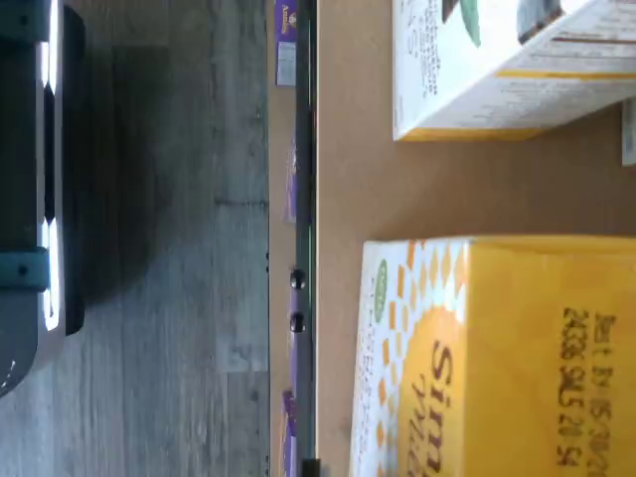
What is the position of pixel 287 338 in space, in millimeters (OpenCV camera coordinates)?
(-56, 129, 870)

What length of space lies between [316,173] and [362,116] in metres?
0.028

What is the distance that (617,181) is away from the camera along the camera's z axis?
0.243m

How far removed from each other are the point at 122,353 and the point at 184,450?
17.8 centimetres

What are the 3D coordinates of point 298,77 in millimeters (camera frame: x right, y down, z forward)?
(-13, -81, 282)

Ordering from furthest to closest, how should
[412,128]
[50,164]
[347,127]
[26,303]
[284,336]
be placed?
[284,336]
[50,164]
[26,303]
[347,127]
[412,128]

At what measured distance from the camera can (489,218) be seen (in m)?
0.238

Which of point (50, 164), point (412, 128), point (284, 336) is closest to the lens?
point (412, 128)

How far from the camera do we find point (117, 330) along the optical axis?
92.1cm

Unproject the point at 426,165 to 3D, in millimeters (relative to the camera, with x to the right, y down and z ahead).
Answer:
(39, -33, 234)

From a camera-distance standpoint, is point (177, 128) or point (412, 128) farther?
point (177, 128)

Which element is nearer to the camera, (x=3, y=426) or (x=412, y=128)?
(x=412, y=128)

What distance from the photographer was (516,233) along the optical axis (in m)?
0.239

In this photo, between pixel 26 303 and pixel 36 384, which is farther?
pixel 36 384

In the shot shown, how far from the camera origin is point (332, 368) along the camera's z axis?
0.231m

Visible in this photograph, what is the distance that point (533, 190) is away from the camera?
239 mm

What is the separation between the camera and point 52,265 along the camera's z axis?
2.045 feet

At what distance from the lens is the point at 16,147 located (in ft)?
1.947

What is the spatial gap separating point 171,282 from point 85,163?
22.1cm

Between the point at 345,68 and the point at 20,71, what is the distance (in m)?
0.486

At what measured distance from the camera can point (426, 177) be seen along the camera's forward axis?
234mm

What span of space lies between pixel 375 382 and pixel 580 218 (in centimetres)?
11.8

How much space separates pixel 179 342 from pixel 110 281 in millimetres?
139
